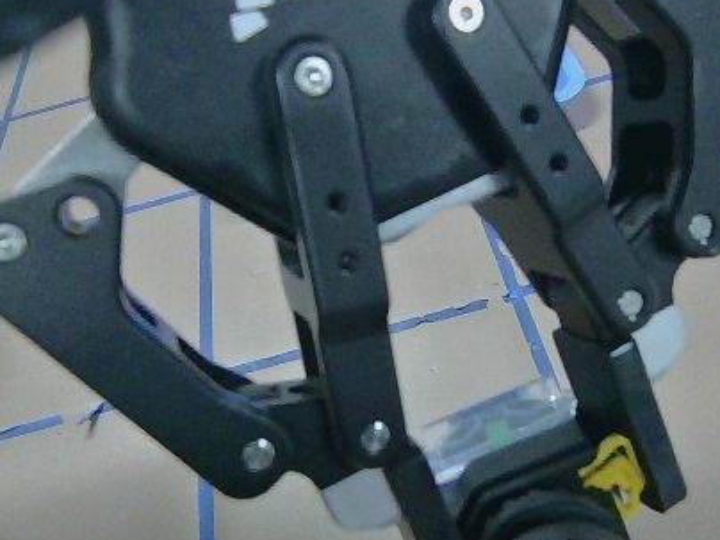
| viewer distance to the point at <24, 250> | 14.3 cm |
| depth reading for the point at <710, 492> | 45.2 cm |
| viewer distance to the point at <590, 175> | 16.2 cm |
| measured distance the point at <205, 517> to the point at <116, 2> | 43.7 cm |
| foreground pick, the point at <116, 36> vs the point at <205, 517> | The point at <116, 36> |
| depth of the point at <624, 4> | 16.8 cm |
